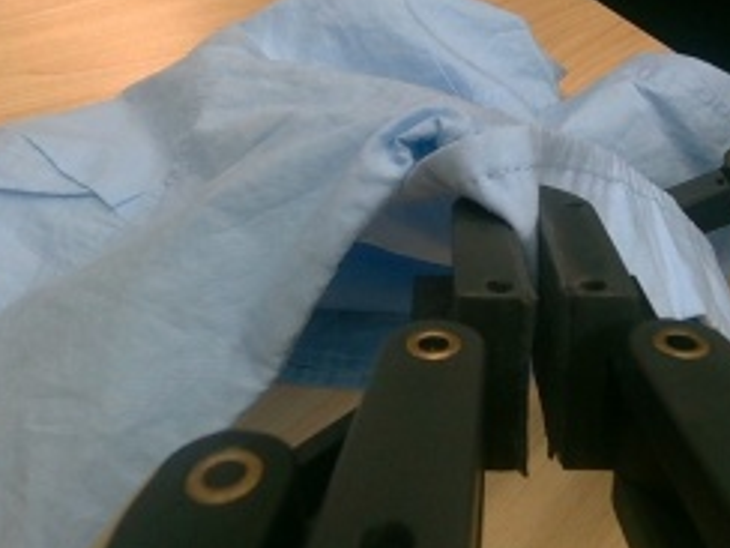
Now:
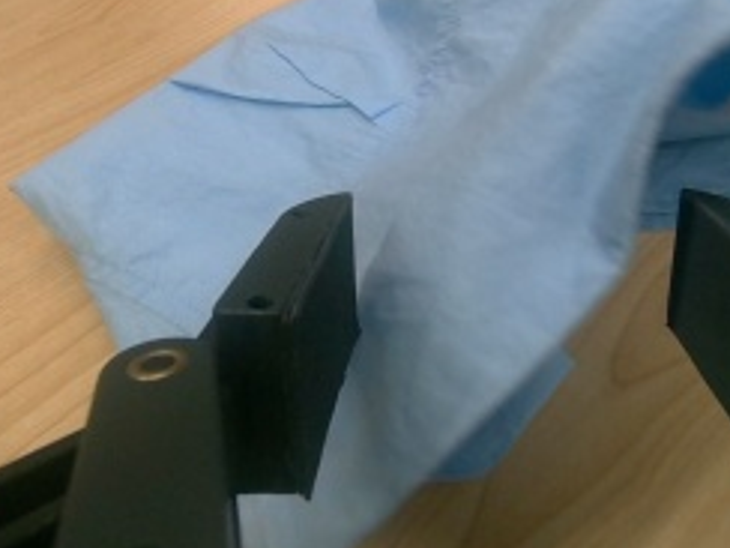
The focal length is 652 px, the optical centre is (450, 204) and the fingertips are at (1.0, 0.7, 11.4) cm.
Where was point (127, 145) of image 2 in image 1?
out of view
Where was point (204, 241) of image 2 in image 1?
out of view
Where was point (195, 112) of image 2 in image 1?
out of view
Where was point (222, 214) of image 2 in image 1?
out of view
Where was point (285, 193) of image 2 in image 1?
[9, 283]
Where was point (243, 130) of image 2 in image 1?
out of view
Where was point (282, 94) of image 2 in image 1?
[28, 184]
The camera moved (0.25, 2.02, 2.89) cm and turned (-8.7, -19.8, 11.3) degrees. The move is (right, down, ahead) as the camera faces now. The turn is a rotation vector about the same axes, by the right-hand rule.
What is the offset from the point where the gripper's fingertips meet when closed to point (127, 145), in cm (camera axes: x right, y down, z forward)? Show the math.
Match in image 1: out of view, so can't triangulate
Depth ≈ 21.4 cm
Right of the camera = (x − centre x) × depth / focal length = (127 − 450) × 21.4 / 652 = -10.6 cm
Down from the camera = (y − centre y) × depth / focal length = (145 − 204) × 21.4 / 652 = -1.9 cm
Offset = (right, down, depth) − fingertips = (-10.6, -1.9, 21.4) − (1.0, 0.7, 11.4) = (-11.6, -2.6, 10.0) cm
Between the fingers? no
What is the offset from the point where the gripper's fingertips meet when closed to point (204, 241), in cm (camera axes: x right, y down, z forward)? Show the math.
Match in image 1: out of view, so can't triangulate
Depth ≈ 19.5 cm
Right of the camera = (x − centre x) × depth / focal length = (204 − 450) × 19.5 / 652 = -7.4 cm
Down from the camera = (y − centre y) × depth / focal length = (241 − 204) × 19.5 / 652 = 1.1 cm
Offset = (right, down, depth) − fingertips = (-7.4, 1.1, 19.5) − (1.0, 0.7, 11.4) = (-8.4, 0.4, 8.1) cm
Between the fingers? no
